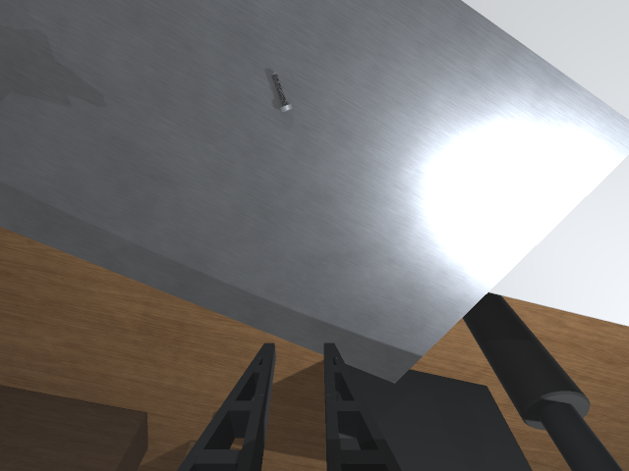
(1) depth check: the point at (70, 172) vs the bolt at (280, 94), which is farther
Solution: point at (70, 172)
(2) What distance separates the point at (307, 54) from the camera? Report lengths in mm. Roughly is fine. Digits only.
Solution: 241
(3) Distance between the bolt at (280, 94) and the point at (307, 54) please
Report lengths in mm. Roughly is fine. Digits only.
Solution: 39
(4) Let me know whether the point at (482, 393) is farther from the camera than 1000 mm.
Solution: Yes
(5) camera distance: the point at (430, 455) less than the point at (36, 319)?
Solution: Yes
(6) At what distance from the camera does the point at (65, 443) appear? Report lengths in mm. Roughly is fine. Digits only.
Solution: 1382
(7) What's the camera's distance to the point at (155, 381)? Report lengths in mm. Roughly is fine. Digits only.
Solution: 1457
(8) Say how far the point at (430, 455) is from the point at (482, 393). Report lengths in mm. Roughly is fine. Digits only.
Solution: 469
